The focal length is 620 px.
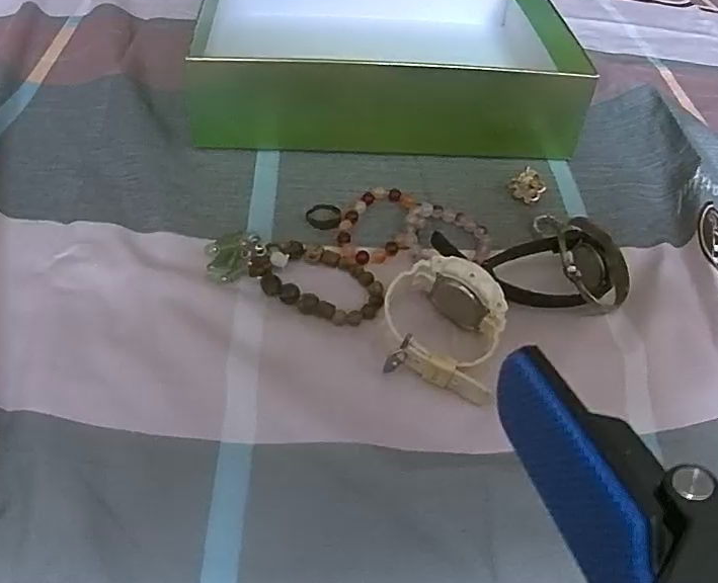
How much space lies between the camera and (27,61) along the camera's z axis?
17.56 inches

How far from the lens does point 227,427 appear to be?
27.9 centimetres

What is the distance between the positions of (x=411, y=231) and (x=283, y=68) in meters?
0.12

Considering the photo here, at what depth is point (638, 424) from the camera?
0.30 meters

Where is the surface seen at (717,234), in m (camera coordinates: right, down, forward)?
(0.256, -0.027, 0.389)

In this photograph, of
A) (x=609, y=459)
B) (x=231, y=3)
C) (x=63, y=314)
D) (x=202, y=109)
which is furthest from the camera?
(x=231, y=3)

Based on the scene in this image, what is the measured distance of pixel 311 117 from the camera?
1.261 ft

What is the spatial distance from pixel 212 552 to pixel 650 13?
700 millimetres

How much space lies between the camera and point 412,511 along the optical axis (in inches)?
10.36

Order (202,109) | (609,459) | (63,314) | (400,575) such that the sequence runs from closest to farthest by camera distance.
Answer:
1. (609,459)
2. (400,575)
3. (63,314)
4. (202,109)

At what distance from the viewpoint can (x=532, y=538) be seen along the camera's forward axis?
0.847ft

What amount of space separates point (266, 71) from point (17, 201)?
17.9 cm

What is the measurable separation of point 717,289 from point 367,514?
0.26m

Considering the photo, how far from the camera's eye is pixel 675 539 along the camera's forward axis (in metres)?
0.07

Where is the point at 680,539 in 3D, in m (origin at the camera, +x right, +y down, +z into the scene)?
(0.044, 0.035, 0.071)

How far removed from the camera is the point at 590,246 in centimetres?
34.9

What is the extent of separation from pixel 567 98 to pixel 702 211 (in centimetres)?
12.3

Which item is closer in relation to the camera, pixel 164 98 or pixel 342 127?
pixel 342 127

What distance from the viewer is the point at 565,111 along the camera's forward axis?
39.2 centimetres

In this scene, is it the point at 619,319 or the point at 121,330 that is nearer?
the point at 121,330

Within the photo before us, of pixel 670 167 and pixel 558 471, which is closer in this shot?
pixel 558 471

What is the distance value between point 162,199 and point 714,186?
38.6 cm

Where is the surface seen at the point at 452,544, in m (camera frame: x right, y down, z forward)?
(0.044, 0.111, 0.255)
